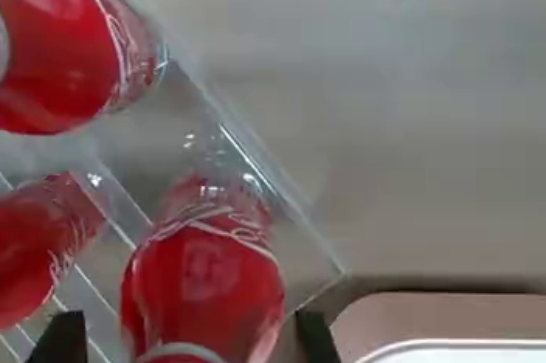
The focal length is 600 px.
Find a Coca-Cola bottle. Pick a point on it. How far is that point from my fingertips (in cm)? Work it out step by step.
Where the fingertips would meet: at (194, 331), depth ~ 15.6 cm
Coca-Cola bottle: at (190, 326), depth ~ 14.1 cm
Forward = object depth - fingertip depth = 14.1 - 15.6 = -1.5 cm
Right of the fingertips ~ 0.0 cm
Down from the fingertips ~ -0.6 cm
Distance = sqrt(forward**2 + right**2 + down**2) = sqrt((-1.5)**2 + 0.0**2 + (-0.6)**2) = 1.6 cm
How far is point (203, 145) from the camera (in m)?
0.439
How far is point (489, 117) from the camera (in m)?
0.429
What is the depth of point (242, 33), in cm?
43.0
